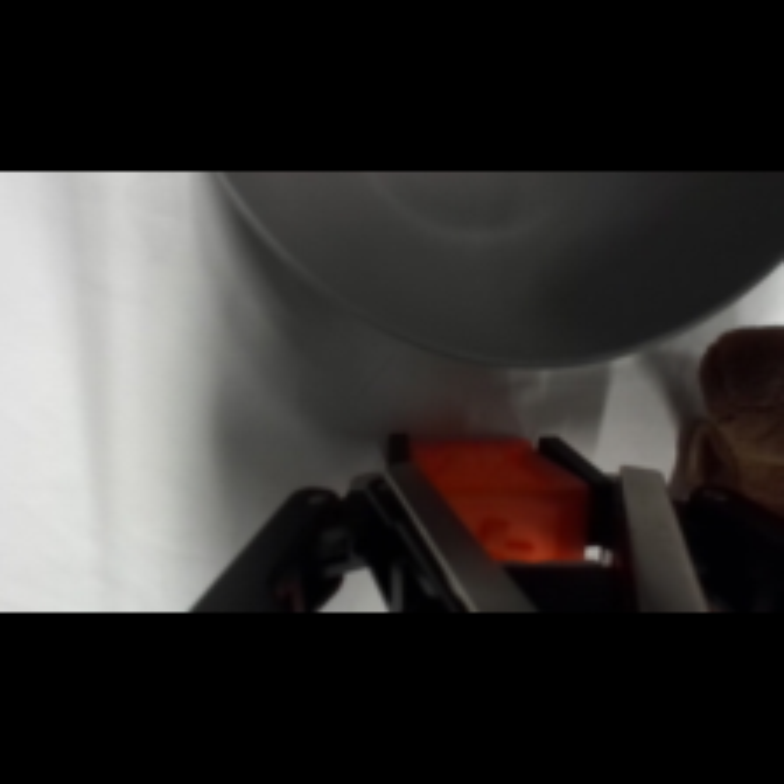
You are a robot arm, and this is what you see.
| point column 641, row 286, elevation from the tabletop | 4 cm |
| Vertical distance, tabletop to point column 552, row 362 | 6 cm |
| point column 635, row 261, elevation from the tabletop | 3 cm |
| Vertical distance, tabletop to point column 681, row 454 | 0 cm |
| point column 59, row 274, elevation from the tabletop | 0 cm |
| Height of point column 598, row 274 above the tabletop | 3 cm |
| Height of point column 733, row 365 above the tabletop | 5 cm |
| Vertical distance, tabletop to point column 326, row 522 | 6 cm |
